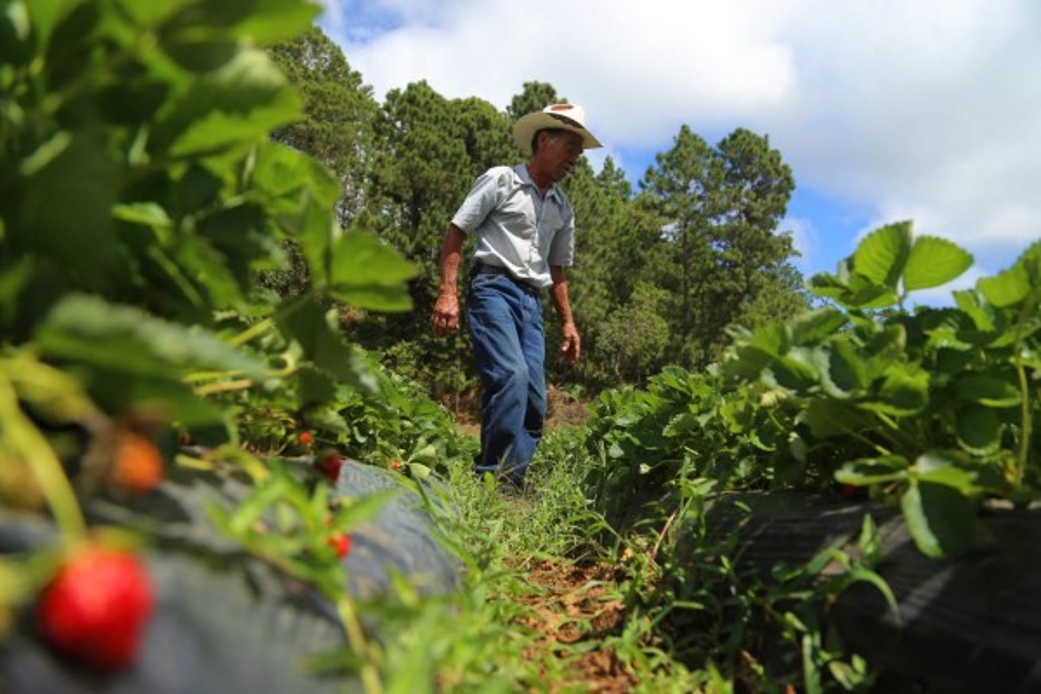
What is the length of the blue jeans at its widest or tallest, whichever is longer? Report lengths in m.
0.90
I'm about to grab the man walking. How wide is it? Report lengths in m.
0.56
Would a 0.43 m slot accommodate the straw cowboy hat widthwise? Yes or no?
Yes
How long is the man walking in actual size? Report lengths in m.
1.64
